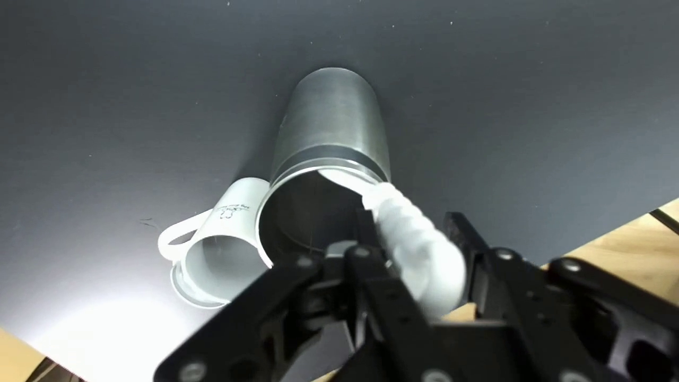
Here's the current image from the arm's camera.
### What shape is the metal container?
It is a cylinder.

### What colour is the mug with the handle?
The mug is white.

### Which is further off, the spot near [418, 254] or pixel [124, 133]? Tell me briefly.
Pixel [124, 133] sits farther back.

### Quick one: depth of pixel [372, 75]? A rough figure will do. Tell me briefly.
Depth: 0.41 m.

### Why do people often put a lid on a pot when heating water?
A lid traps heat, so the water boils sooner.

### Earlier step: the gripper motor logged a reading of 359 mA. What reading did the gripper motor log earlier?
359 mA

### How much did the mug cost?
Can't tell from the photo.

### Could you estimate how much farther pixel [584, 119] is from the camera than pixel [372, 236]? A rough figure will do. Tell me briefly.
0.29 m more distance.

